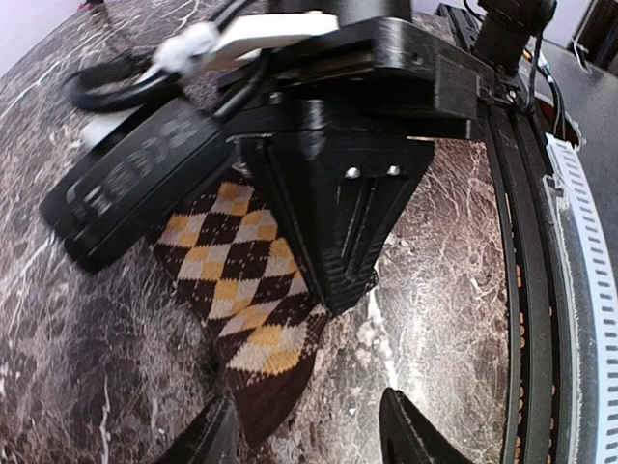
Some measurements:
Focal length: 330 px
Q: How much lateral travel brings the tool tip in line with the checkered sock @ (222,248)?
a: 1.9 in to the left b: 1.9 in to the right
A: a
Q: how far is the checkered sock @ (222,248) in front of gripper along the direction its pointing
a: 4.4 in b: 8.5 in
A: a
